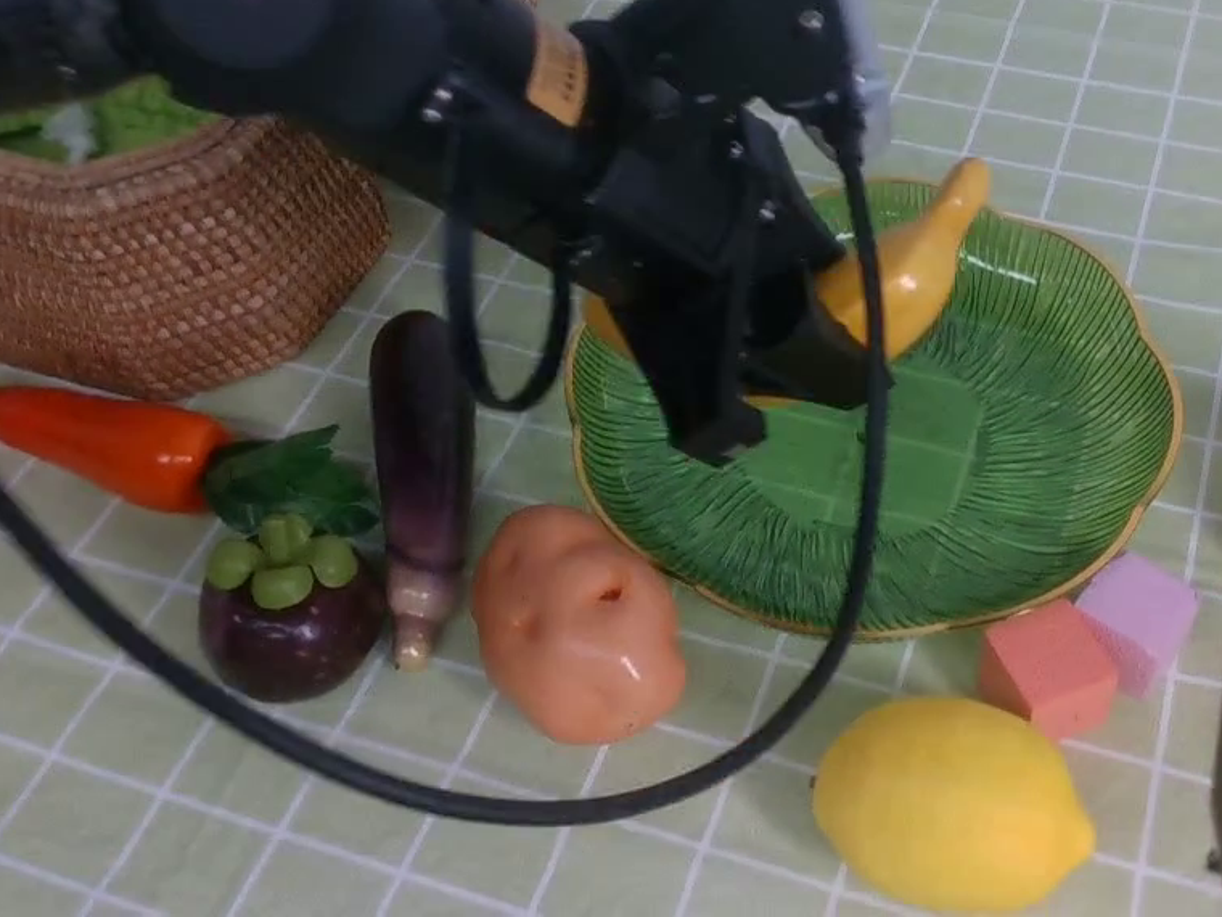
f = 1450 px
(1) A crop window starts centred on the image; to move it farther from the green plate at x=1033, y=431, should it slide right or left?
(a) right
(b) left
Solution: (b) left
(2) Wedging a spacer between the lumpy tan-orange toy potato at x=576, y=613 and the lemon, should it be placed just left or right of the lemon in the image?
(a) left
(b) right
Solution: (a) left
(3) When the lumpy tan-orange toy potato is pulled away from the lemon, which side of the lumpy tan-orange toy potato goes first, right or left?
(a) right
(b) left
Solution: (b) left
